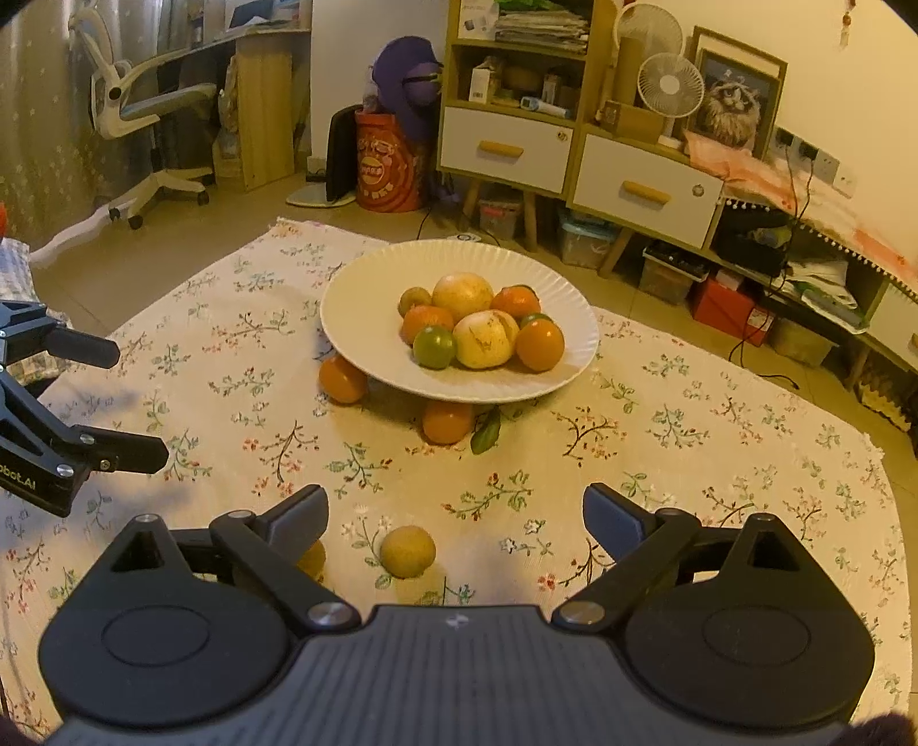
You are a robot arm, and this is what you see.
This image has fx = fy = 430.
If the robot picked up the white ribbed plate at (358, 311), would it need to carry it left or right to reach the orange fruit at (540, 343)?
right
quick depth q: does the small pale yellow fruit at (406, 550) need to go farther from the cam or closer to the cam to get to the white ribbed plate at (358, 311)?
farther
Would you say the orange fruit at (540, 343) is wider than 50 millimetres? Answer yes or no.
no
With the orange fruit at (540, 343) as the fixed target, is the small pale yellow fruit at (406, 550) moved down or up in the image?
up
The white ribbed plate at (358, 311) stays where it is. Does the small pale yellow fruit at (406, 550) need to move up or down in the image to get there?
up
